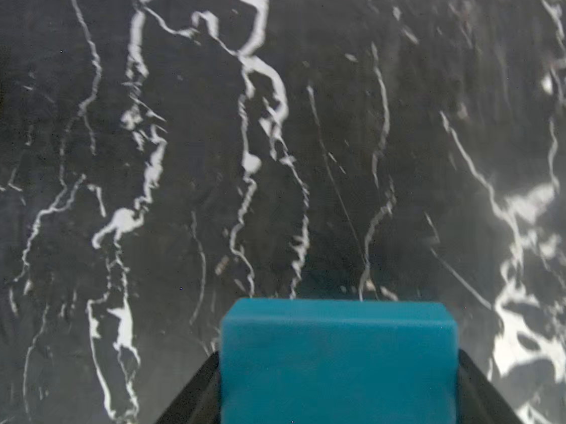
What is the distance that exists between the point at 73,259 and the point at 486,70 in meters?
0.180

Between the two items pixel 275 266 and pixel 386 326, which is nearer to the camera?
pixel 386 326

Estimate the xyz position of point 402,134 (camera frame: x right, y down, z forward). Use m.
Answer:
(0.047, -0.028, 0.125)

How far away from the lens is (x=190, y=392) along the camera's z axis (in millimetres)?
85

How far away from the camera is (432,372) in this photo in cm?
8.1

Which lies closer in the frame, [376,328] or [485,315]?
[376,328]

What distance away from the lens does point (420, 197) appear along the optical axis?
0.124m

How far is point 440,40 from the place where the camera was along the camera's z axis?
121mm

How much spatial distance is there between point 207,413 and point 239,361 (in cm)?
1.1

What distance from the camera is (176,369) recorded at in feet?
0.483

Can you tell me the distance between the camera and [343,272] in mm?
131

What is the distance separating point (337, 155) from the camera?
0.429 feet

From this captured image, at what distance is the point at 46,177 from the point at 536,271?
19.8 centimetres

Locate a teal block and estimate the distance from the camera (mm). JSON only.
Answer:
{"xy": [338, 372], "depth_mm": 84}

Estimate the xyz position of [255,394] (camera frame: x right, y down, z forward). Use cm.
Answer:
(-0.5, 4.0, 8.8)

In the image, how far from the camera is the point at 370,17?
0.127 metres

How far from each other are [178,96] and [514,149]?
0.446 ft
